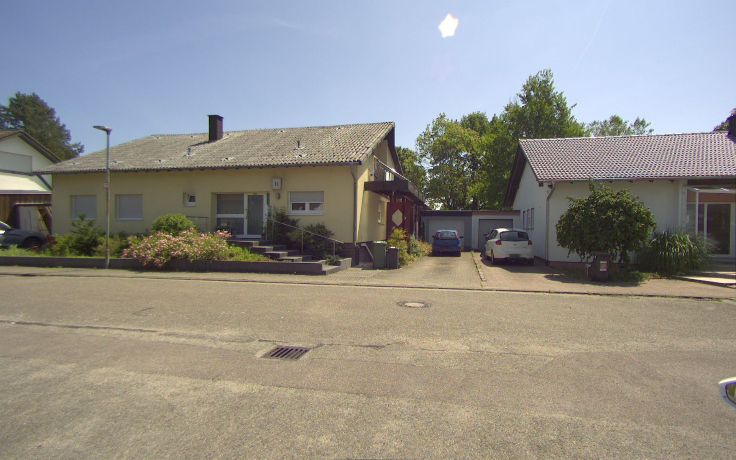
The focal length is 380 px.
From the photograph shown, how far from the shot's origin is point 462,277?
1191 centimetres

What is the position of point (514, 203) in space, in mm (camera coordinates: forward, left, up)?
(26619, -10154, 1993)

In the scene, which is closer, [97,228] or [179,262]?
[179,262]

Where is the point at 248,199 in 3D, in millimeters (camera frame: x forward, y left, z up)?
(17240, 5592, 1459)

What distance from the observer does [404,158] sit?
2214 inches

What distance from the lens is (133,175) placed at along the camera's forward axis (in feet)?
59.8

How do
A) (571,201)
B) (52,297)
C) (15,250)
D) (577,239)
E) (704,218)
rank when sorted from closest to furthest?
(52,297) < (577,239) < (571,201) < (15,250) < (704,218)

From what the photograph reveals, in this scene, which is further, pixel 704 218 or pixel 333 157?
pixel 704 218

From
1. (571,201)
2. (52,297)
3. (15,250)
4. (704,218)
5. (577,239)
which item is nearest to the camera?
(52,297)

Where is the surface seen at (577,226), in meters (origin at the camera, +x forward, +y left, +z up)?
(12.58, -6.88, 0.20)

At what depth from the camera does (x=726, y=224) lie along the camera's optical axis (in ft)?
48.8

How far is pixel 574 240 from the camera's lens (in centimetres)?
1267

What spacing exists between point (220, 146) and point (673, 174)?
784 inches

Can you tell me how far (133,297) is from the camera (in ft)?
25.6

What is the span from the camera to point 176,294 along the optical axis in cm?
807

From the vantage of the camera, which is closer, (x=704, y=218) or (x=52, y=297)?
(x=52, y=297)

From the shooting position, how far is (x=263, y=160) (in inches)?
625

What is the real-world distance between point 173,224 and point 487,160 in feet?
108

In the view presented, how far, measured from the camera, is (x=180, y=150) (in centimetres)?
1930

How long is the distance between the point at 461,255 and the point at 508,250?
4.03 metres

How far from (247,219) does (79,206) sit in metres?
9.48

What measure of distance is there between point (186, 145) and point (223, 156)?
3.14 m

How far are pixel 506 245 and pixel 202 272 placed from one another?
1201 cm
